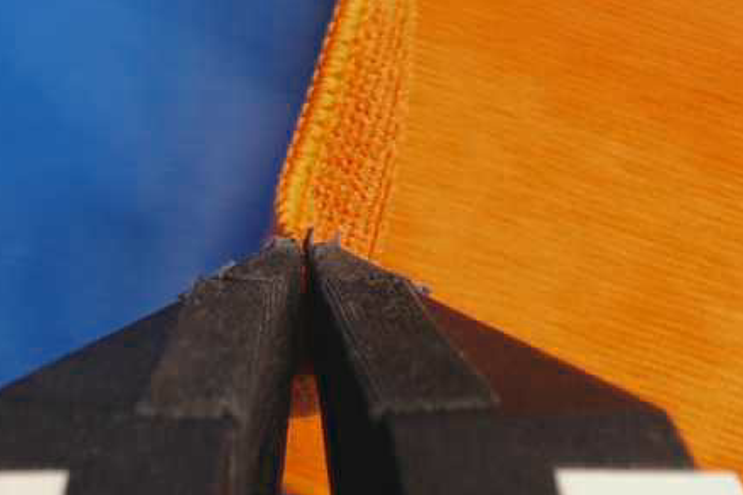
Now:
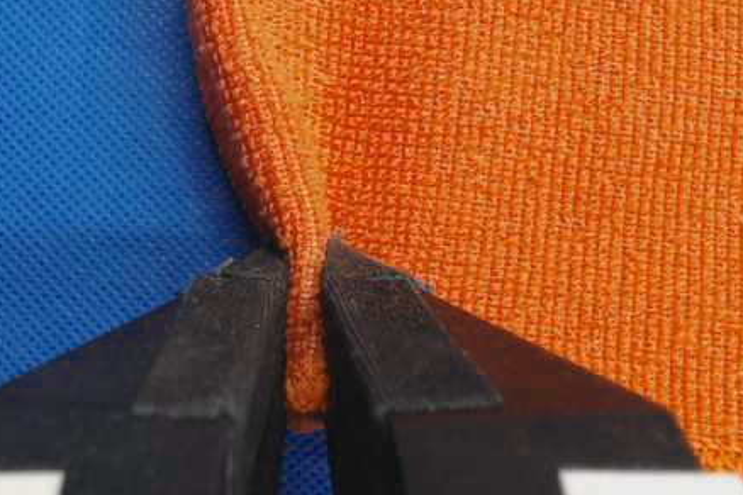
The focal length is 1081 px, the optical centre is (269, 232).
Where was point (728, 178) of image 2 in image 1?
out of view
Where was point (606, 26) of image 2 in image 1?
out of view
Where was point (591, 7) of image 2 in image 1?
out of view
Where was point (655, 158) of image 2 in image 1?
out of view
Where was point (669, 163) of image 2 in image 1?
out of view
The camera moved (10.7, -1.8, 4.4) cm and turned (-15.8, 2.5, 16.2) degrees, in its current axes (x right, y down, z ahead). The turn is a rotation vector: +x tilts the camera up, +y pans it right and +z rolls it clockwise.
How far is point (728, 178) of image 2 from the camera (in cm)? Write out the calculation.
Same point in image 1: out of view, so can't triangulate
Depth: about 16.7 cm
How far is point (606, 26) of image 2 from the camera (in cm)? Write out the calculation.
Same point in image 1: out of view, so can't triangulate
Depth: about 16.9 cm
